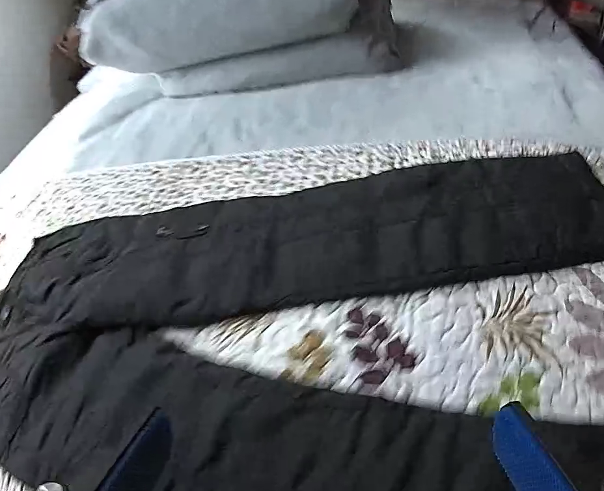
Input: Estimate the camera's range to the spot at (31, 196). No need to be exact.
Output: Looks like 97 centimeters.
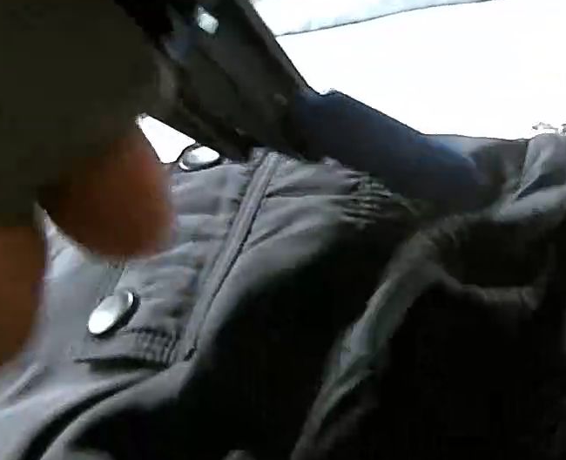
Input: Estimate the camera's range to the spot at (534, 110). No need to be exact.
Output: Looks like 40 centimeters.
